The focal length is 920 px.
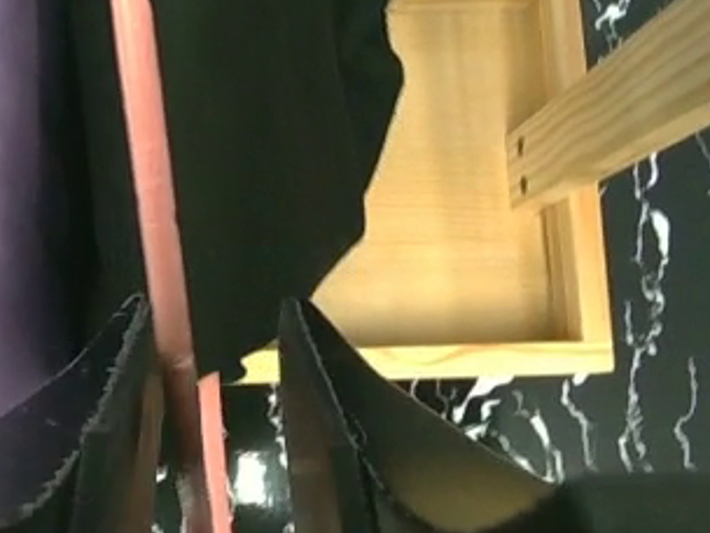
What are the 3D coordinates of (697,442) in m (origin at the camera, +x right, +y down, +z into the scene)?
(0.194, 0.100, 0.564)

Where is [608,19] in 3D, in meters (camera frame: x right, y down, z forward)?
(0.158, -0.156, 0.592)

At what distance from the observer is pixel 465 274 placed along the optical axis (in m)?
0.55

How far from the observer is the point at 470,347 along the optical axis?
19.62 inches

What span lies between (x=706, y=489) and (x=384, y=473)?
48 mm

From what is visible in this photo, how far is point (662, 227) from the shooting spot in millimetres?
579

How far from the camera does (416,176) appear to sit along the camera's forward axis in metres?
0.56

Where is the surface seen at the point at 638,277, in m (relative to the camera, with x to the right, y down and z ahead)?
(0.166, 0.005, 0.572)

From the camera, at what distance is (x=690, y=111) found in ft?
1.19

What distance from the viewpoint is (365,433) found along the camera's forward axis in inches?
3.67

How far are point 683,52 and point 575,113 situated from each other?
0.345 ft

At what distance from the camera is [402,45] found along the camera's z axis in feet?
1.85

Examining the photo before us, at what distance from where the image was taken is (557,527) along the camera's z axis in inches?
1.70

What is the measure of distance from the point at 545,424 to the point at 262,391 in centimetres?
16.4

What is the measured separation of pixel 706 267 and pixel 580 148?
0.17 metres

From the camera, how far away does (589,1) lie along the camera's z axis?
59.2cm
